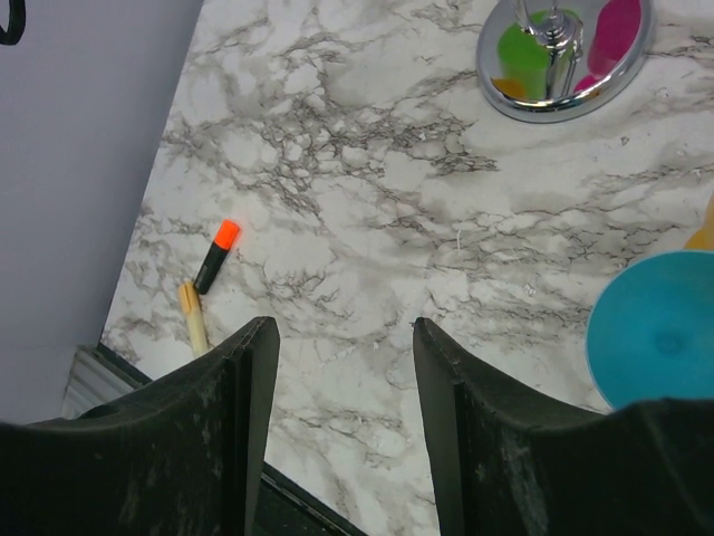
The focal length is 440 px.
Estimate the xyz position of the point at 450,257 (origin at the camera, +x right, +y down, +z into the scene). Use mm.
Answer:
(87, -13, 425)

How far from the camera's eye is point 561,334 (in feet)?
1.20

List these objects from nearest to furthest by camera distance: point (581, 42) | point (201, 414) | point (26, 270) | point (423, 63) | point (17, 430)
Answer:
point (17, 430)
point (201, 414)
point (581, 42)
point (423, 63)
point (26, 270)

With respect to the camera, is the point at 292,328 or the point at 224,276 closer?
the point at 292,328

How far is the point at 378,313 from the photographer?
0.46 meters

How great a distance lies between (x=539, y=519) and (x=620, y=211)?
368 millimetres

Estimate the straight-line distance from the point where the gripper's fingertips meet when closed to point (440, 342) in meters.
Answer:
0.04

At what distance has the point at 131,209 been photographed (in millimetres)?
737

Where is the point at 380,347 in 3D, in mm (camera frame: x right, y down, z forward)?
(21, 78, 449)

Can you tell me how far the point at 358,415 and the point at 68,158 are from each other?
1.869 feet

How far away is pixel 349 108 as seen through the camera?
0.51 metres

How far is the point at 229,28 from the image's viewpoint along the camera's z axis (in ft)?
2.14

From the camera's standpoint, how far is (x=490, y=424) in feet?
0.20

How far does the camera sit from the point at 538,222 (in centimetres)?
38.7

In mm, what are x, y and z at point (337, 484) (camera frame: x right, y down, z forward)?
(-24, 221, 452)

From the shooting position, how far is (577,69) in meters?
0.37

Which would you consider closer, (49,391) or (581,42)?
(581,42)

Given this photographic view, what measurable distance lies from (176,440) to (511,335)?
0.36m

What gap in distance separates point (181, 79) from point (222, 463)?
747mm

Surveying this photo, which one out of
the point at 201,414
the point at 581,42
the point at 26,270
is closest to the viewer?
the point at 201,414

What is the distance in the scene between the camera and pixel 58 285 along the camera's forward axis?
0.68 meters

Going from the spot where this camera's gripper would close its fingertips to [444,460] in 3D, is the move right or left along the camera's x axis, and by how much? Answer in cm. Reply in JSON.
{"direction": "right", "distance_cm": 2.4}

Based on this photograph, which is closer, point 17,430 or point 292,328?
point 17,430

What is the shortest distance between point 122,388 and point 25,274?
22.0 cm

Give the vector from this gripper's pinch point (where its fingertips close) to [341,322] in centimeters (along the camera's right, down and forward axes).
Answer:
(-1.4, 3.6, 32.9)

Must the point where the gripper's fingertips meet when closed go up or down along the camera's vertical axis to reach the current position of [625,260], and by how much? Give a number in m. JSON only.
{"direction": "up", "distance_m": 0.028}

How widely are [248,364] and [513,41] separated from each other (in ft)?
1.35
